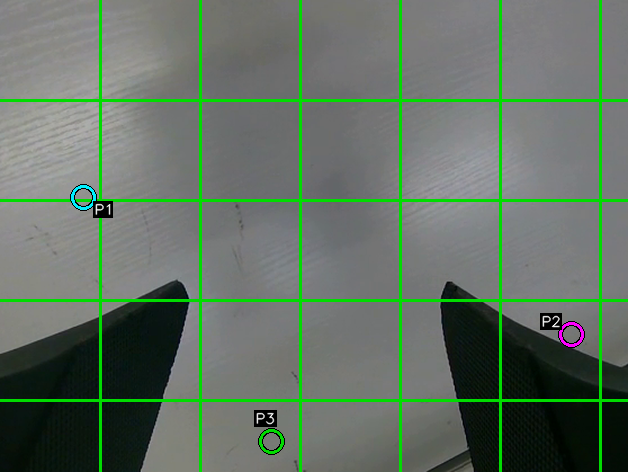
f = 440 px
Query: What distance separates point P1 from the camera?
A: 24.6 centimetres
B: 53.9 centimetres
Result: A
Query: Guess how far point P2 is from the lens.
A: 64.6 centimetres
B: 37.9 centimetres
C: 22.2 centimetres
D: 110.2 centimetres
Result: B
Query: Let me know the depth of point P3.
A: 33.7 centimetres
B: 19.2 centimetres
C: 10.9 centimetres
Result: A
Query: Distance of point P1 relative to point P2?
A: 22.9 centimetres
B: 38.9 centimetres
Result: B
